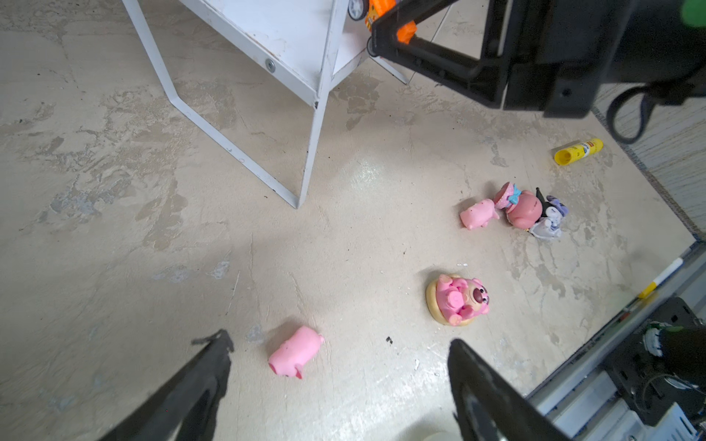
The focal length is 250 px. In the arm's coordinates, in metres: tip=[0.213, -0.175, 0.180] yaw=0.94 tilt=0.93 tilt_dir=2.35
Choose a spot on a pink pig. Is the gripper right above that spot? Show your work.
Pink pig: pixel (296, 351)
Spot straight below the gripper: (303, 347)
Offset right in the picture: about -0.006 m
Offset up in the picture: about -0.003 m
Picture right, in the arm's axes = (cos(yaw), sin(yaw)) = (cos(0.94), sin(0.94)) = (0.590, 0.808)
Picture up, in the arm's axes = (-sin(yaw), cos(yaw)) = (-0.808, 0.590)
Move = offset right * picture right + offset up * picture up = -0.006 * (0.590, 0.808) + (-0.003) * (-0.808, 0.590) = (-0.001, -0.007) m
Target = tip + move = (0.213, -0.175) + (-0.001, -0.007) = (0.212, -0.182) m
Length of the move = sqrt((-0.001)^2 + (-0.007)^2) = 0.007 m
Lined up (within 0.02 m)? 0.007 < 0.02, so yes
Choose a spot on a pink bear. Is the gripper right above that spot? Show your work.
Pink bear: pixel (458, 300)
Spot straight below the gripper: (303, 347)
Offset right in the picture: about 0.160 m
Offset up in the picture: about 0.039 m
Picture right, in the arm's axes = (cos(yaw), sin(yaw)) = (cos(0.94), sin(0.94)) = (0.590, 0.808)
Picture up, in the arm's axes = (-sin(yaw), cos(yaw)) = (-0.808, 0.590)
Move = offset right * picture right + offset up * picture up = 0.160 * (0.590, 0.808) + 0.039 * (-0.808, 0.590) = (0.063, 0.152) m
Target = tip + move = (0.213, -0.175) + (0.063, 0.152) = (0.276, -0.023) m
Length of the move = sqrt(0.063^2 + 0.152^2) = 0.165 m
Lined up (within 0.02 m)? 0.165 >= 0.02, so no
